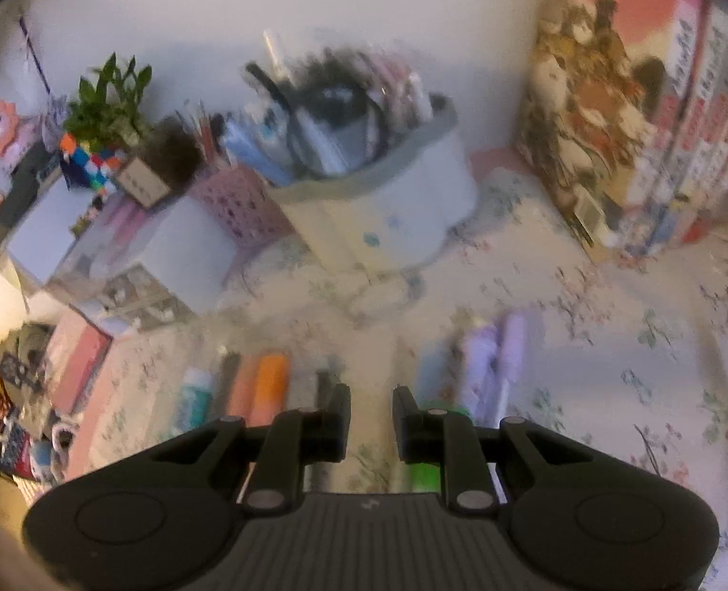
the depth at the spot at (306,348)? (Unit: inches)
Around 10.1 in.
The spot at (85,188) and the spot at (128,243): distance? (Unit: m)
The distance is about 0.103 m.
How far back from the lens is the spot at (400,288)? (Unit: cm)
It's 24.9 cm away.
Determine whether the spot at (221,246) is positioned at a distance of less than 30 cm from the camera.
no
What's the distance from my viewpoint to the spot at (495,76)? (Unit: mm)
Looks like 257 mm.
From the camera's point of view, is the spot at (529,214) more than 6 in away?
yes
